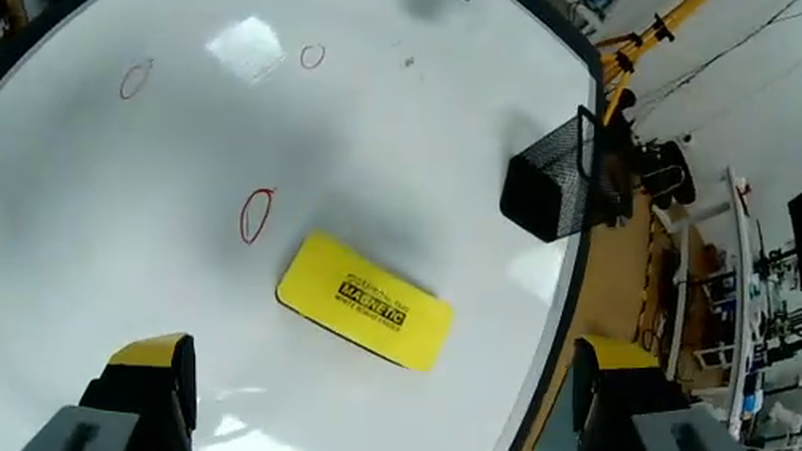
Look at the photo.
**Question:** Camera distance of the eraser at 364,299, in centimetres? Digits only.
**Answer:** 19.6

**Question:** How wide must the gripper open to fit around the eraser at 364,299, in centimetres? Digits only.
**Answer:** 5.0

